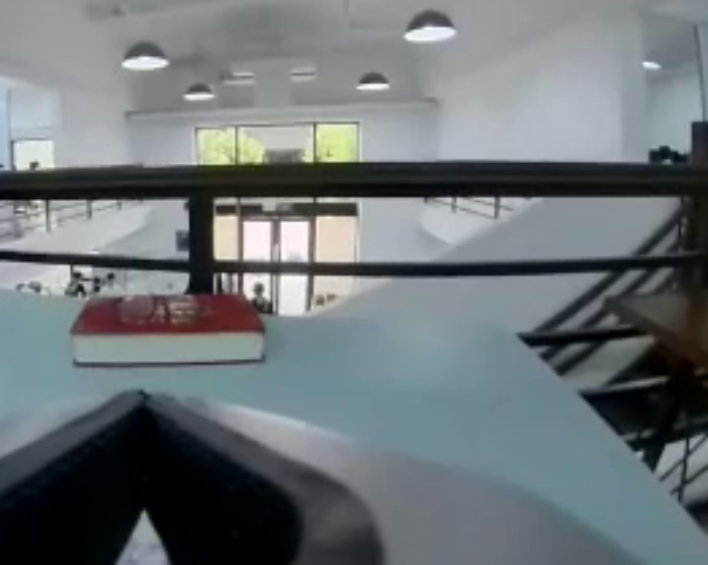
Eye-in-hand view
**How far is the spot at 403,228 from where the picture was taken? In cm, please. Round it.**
722

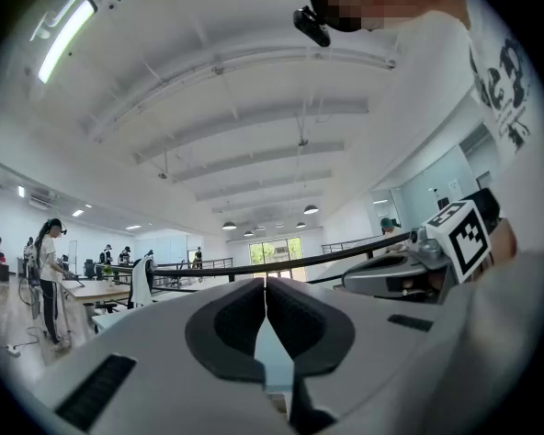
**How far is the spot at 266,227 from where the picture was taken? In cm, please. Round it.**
671

